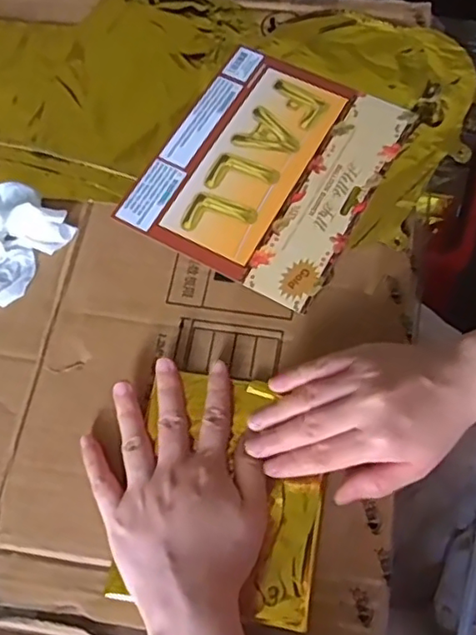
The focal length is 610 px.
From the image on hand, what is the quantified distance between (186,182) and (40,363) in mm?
170

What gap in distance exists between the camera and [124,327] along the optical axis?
1.440 feet

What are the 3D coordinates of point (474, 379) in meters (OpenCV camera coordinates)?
(0.145, 0.038, 0.367)

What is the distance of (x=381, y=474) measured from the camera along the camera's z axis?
366 millimetres

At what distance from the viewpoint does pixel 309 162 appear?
469mm

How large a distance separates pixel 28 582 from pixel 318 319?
24.5 centimetres

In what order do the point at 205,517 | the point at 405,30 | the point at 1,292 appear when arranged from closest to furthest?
1. the point at 205,517
2. the point at 1,292
3. the point at 405,30

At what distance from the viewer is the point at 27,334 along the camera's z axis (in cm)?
44.1

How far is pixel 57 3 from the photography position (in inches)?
22.50

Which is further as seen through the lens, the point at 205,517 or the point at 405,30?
the point at 405,30

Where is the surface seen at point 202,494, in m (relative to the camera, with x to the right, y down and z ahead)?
(-0.020, 0.103, 0.363)

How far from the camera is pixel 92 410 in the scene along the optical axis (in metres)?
0.420

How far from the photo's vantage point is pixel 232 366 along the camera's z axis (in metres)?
0.423

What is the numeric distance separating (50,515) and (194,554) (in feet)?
0.357

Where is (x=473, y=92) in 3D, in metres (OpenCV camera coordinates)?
(0.195, -0.187, 0.491)

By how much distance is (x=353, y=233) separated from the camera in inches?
17.54

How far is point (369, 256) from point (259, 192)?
0.096 metres

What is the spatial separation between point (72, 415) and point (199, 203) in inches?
6.93

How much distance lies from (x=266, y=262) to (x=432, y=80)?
0.218 metres

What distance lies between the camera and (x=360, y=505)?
0.381 meters

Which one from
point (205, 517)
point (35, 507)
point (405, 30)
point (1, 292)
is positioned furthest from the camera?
point (405, 30)

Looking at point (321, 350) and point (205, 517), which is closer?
point (205, 517)
